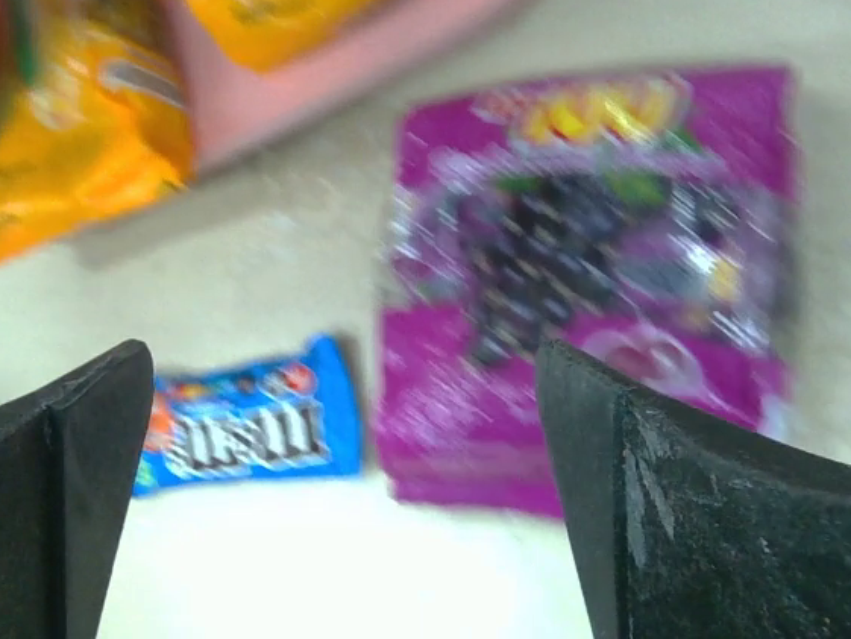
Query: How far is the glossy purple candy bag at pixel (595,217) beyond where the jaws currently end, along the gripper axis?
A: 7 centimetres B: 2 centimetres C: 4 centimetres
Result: A
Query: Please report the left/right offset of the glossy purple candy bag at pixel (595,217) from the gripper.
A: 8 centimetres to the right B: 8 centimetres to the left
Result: A
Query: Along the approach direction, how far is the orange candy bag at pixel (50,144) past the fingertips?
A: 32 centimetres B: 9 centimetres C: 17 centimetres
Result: C
